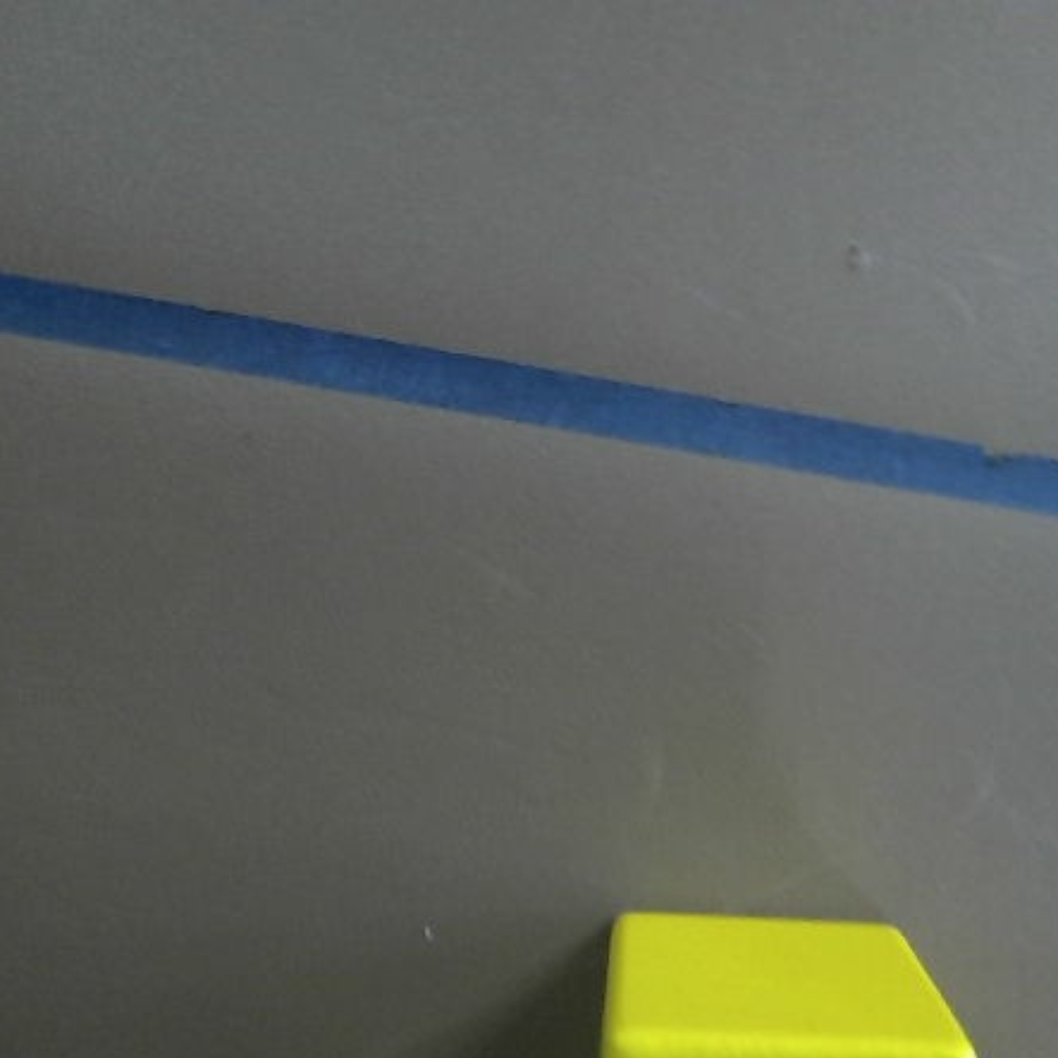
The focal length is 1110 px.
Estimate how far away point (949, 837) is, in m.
0.19
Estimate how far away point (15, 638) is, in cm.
18.7
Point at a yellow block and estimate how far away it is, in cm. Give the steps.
Location: (755, 1032)
Edges: (605, 1030), (961, 1030)
Apparent size = 961 - 605 = 356 px
Real size ≈ 4.8 cm
Depth = focal length * real size / apparent size = 1110 * 4.8 / 356 = 15.0 cm
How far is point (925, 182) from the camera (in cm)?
19.1
